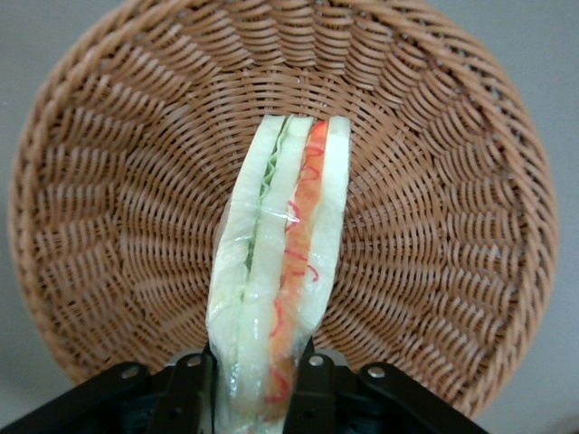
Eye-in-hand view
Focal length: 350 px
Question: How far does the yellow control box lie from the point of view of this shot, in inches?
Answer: I can't tell, because I don't see any yellow control box.

Question: What's the range from the camera to the sandwich, in inches?
Answer: Around 6 in

